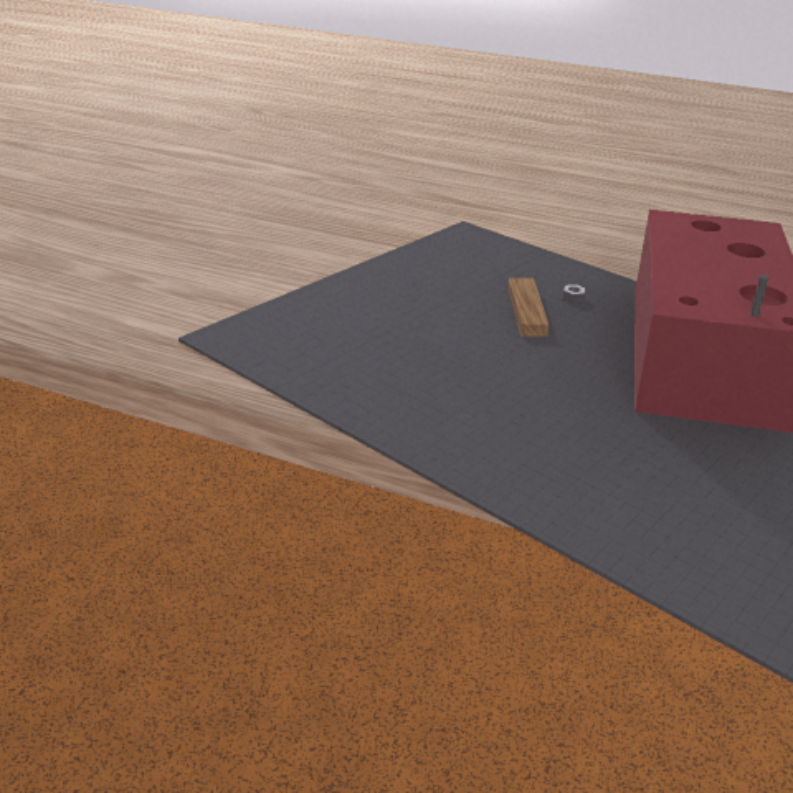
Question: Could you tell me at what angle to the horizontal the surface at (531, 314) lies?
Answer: 0°

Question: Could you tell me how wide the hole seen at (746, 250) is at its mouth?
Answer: 2.1 cm

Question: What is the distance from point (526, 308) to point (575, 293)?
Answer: 4.3 cm

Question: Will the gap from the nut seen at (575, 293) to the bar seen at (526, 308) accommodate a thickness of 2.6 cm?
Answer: no

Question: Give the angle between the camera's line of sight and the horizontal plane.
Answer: 33°

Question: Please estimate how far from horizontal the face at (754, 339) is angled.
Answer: 90°

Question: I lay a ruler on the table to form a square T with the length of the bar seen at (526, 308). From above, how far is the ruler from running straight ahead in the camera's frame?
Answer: 90°

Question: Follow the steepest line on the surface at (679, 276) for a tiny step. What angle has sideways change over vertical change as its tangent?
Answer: 90°

